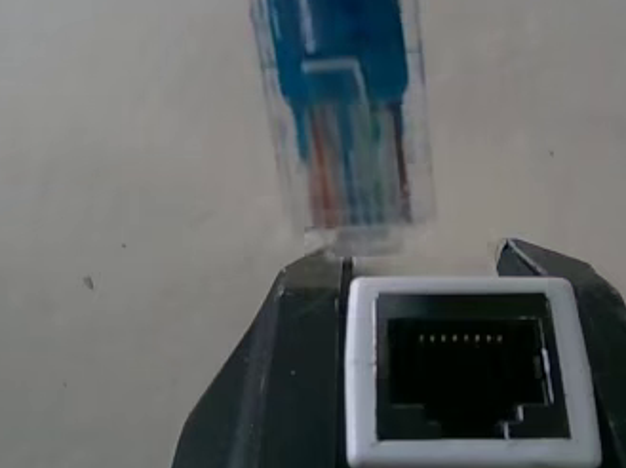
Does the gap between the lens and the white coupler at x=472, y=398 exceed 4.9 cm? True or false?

true

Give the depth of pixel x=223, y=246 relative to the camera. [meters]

0.109

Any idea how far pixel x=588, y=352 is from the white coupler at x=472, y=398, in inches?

0.5

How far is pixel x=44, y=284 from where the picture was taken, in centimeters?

10.9

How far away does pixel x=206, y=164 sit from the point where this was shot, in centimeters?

11.4

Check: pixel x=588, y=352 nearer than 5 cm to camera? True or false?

false

